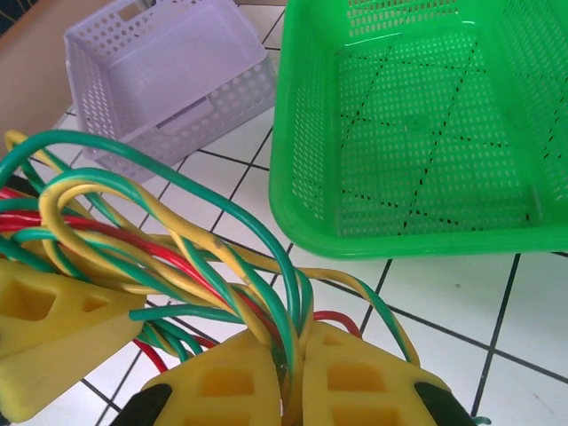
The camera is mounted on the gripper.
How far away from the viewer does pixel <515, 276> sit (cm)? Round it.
30 cm or so.
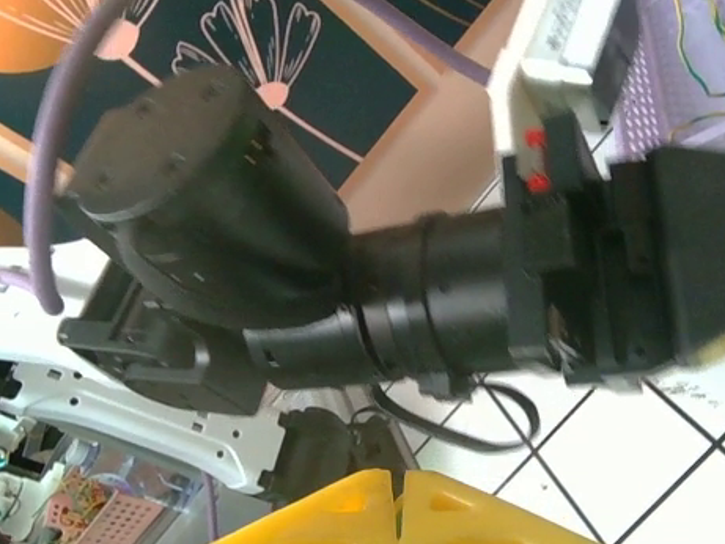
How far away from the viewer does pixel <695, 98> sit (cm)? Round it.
54 cm or so.
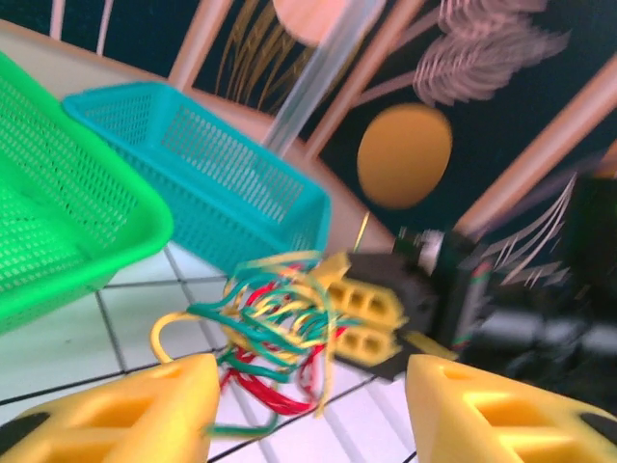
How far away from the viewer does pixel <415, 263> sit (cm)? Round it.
24 cm or so.
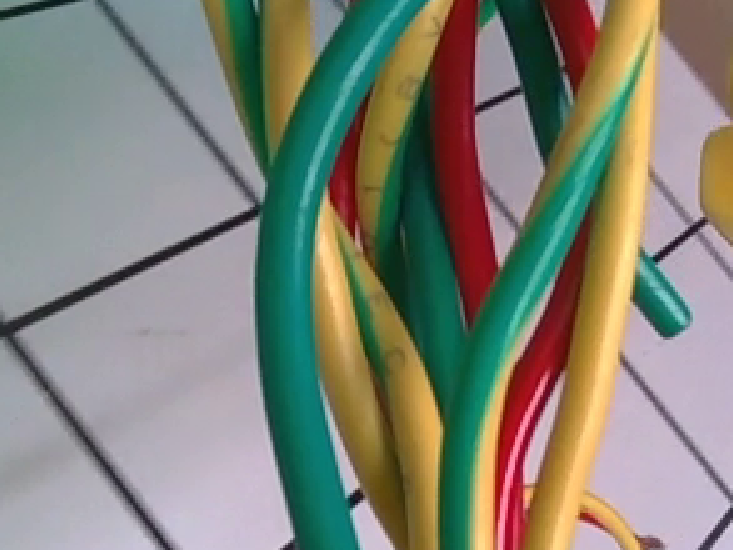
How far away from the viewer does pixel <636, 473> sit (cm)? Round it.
37 cm or so.
